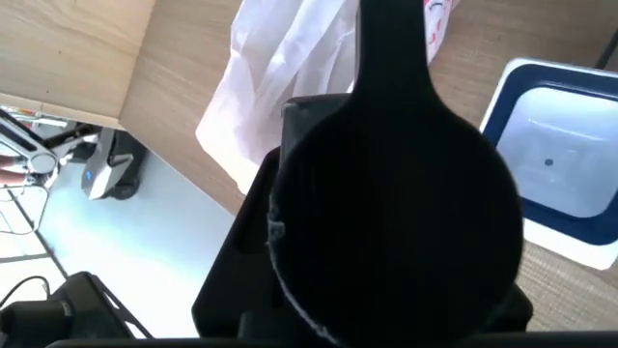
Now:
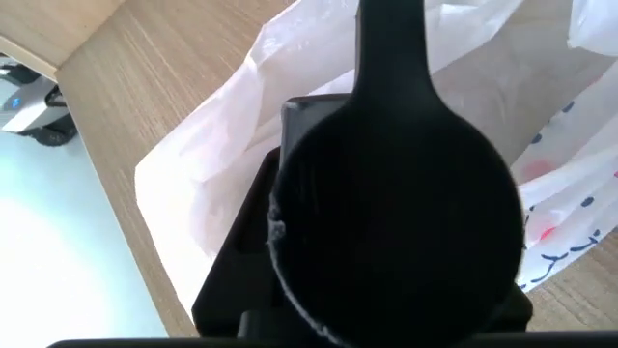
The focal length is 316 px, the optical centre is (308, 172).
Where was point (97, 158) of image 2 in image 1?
[169, 159]
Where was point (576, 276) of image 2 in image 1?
[459, 83]
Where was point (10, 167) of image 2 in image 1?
[105, 228]
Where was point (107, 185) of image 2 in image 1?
[182, 172]
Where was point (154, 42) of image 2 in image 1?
[170, 69]
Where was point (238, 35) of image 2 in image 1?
[220, 38]
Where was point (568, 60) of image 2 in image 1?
out of view
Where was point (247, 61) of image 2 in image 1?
[232, 53]
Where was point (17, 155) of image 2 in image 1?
[106, 216]
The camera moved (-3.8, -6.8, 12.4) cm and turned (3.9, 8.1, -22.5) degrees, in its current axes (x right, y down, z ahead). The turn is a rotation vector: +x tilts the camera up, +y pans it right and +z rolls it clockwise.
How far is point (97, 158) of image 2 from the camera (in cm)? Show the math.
In image 1: (169, 159)
Lens distortion: small
Without the rotation = (169, 159) rotated by (-3.9, -8.1, 22.5) degrees = (127, 115)
Disparity in y = 115 - 158 = -43 px
Pixels from centre = 115 - 172 = -57 px
Depth = (focal length * move down - pixels from centre * move ahead) / disparity = (316 * (-6.8) - (-57) * 12.4) / (-43) = (-2148.8 - (-706.8)) / (-43) = -1442 / (-43) = 33.5 cm
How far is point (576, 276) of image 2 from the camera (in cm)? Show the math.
In image 1: (459, 83)
Lens distortion: small
Without the rotation = (459, 83) rotated by (-3.9, -8.1, 22.5) degrees = (424, 161)
Disparity in x = 424 - 576 = -152 px
Pixels from centre = 424 - 308 = 116 px
Depth = (focal length * move right - pixels from centre * move ahead) / disparity = (316 * (-3.8) - 116 * 12.4) / (-152) = (-1200.8 - 1438.4) / (-152) = -2639.2 / (-152) = 17.4 cm
